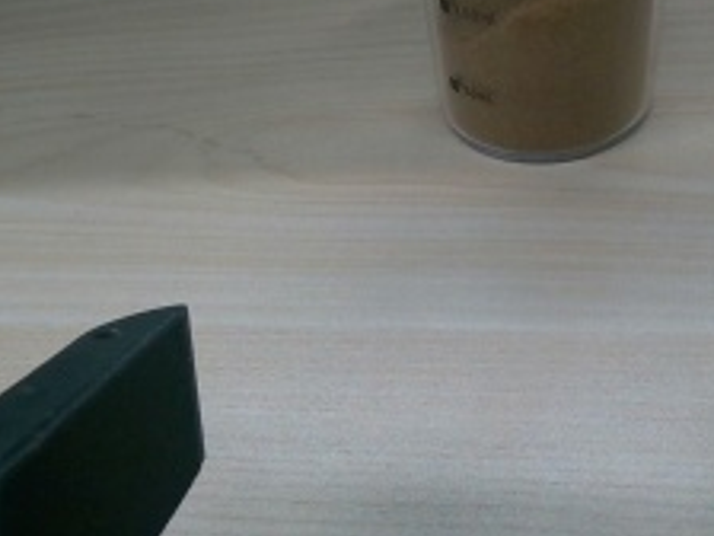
How far from the camera would you say pixel x=648, y=218 is?
Answer: 182 millimeters
Depth comparison between pixel x=119, y=339 and pixel x=266, y=62: which is farther?
Answer: pixel x=266, y=62
Is pixel x=103, y=291 set back farther from the camera than pixel x=173, y=323? True or false?
Answer: true
Which has the larger depth value, pixel x=81, y=311 or pixel x=706, y=365?
Answer: pixel x=81, y=311
If you measured straight from pixel x=266, y=62 to pixel x=648, y=218 with a ruler, what would you get?
Answer: 166 millimeters
